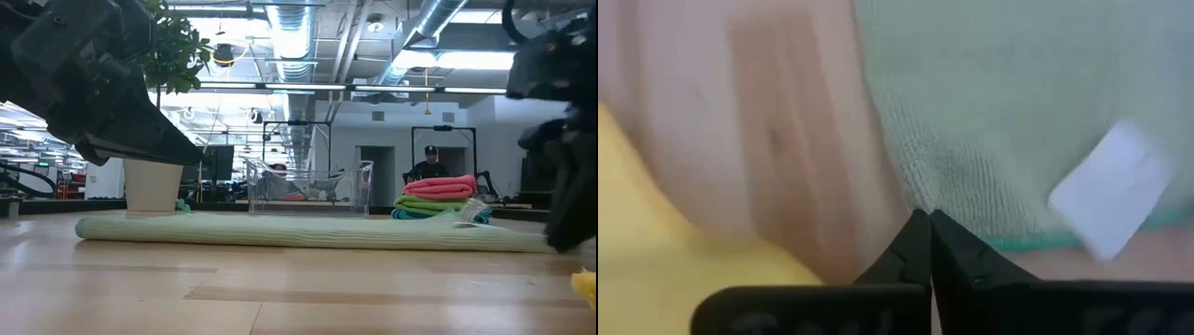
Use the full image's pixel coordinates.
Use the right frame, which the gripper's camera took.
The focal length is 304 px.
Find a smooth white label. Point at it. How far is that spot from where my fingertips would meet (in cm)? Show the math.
Where the fingertips would meet: at (927, 220), depth ≈ 10.9 cm
Smooth white label: at (1111, 189), depth ≈ 12.8 cm
Forward = object depth − fingertip depth = 12.8 − 10.9 = 1.9 cm
Right of the fingertips ≈ 8.1 cm
Down from the fingertips ≈ -1.0 cm
Total distance = √(forward² + right² + down²) = √(1.9² + 8.1² + (-1.0)²) = 8.4 cm
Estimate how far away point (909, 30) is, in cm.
13.6
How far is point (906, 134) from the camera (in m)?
0.126
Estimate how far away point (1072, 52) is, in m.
0.140
